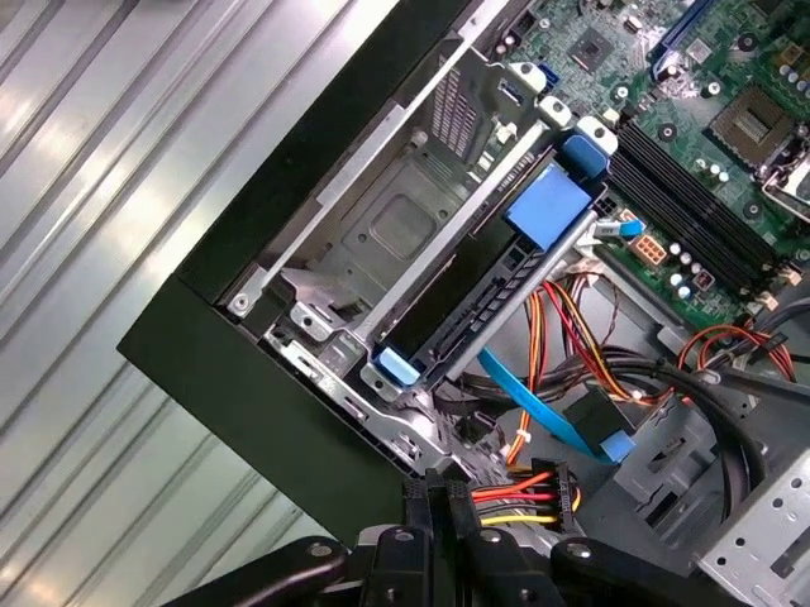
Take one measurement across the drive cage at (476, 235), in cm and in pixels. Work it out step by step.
True size ≈ 13.9 cm
Edge pixels: (332, 405), (575, 120)
Size in pixels = √((575 − 332)² + (405 − 120)²) = 375 px
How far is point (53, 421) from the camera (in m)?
0.360
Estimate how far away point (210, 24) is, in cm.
34.0
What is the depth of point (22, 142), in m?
0.346
